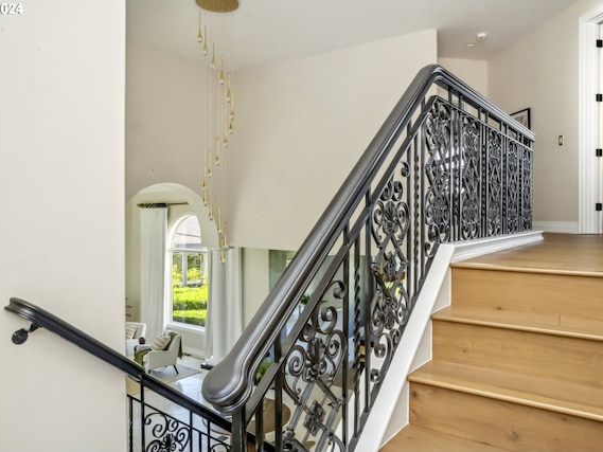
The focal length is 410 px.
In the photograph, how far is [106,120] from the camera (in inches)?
78.2

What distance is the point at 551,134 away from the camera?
16.6 feet

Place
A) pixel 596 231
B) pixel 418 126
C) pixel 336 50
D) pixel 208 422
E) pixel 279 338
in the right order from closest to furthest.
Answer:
pixel 279 338 < pixel 418 126 < pixel 208 422 < pixel 596 231 < pixel 336 50

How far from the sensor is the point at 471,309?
1.71 meters

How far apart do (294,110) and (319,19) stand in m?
1.40

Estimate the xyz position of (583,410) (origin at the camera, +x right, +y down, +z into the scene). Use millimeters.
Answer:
(829, 542, 1176)

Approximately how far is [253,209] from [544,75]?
430cm

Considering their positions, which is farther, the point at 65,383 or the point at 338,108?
the point at 338,108

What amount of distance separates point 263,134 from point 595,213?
173 inches

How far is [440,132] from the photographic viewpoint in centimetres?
198

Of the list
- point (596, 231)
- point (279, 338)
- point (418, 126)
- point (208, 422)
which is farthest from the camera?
point (596, 231)

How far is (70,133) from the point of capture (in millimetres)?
1864

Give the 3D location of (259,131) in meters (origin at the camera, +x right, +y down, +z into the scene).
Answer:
(-0.63, -1.42, 6.18)

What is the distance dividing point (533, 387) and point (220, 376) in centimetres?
109

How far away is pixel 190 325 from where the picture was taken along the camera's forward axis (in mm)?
10442

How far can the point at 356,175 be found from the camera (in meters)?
1.29

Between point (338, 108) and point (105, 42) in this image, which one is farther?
point (338, 108)

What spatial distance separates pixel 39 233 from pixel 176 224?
8991 mm

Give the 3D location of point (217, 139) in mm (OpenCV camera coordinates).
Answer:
(-1232, -1284, 6095)

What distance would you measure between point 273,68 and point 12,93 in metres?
4.74

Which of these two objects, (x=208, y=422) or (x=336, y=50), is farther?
(x=336, y=50)

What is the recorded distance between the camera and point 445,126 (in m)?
2.04

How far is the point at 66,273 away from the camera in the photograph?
184cm
